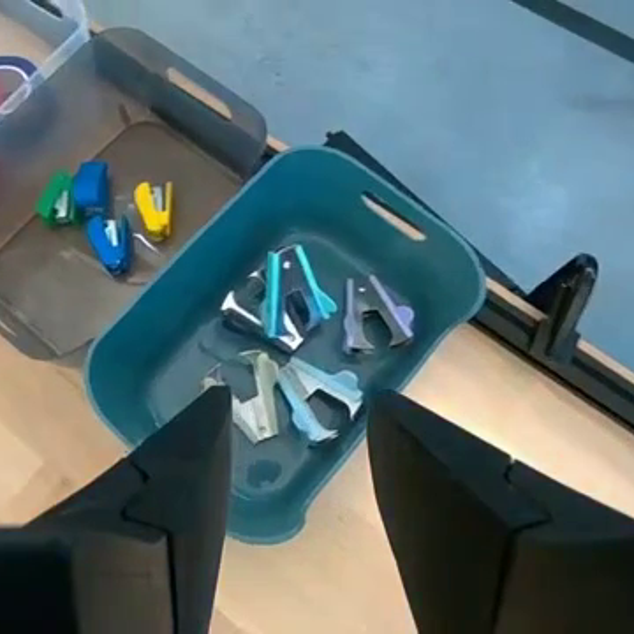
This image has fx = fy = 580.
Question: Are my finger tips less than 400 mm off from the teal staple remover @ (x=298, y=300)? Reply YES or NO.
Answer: YES

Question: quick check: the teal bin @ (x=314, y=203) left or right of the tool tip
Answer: Right

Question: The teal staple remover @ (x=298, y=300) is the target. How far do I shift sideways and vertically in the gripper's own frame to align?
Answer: Right: 2.0 cm / down: 6.7 cm

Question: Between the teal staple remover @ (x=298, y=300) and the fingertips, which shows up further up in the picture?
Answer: The teal staple remover @ (x=298, y=300)

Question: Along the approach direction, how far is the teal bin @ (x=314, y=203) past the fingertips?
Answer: About 27.9 cm

